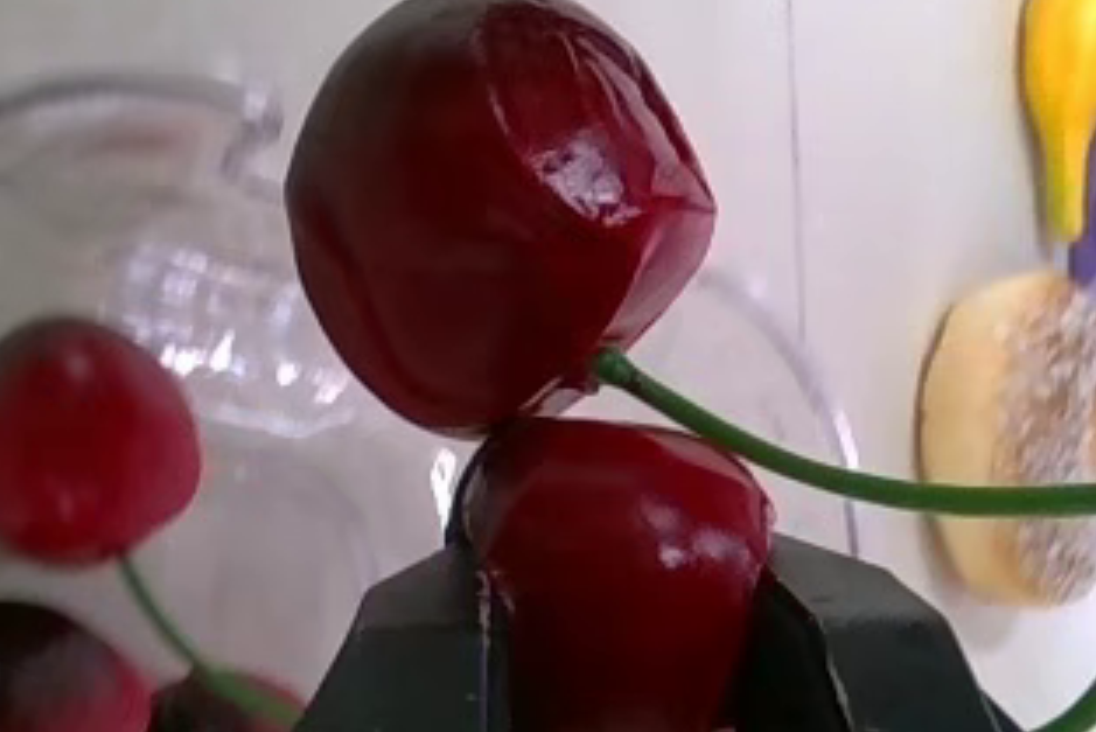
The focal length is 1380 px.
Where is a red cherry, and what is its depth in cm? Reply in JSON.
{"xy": [498, 204], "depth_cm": 8.9}
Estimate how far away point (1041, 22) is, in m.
0.42
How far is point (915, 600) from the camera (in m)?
0.08
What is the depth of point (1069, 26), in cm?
41.1
